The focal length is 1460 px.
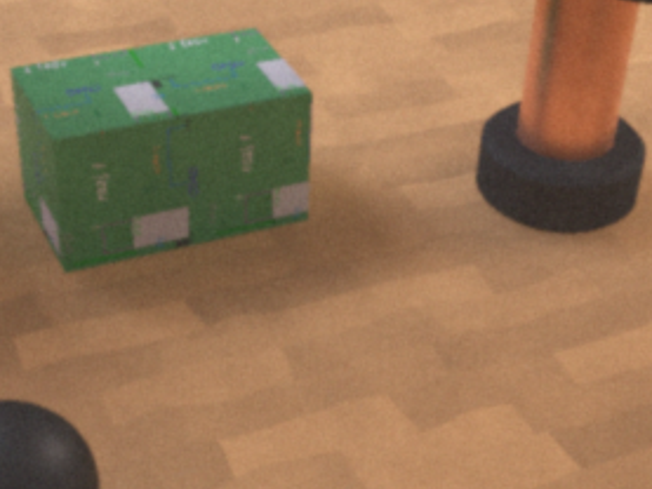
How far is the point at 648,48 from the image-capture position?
3.035 ft

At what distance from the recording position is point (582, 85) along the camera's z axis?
71.9 centimetres

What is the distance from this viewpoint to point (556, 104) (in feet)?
2.390

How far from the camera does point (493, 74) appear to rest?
88.8cm

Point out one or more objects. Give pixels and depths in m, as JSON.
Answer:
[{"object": "box", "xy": [163, 146], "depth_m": 0.689}]

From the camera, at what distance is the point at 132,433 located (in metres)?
0.615

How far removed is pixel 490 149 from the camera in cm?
75.4

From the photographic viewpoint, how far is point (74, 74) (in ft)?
2.332
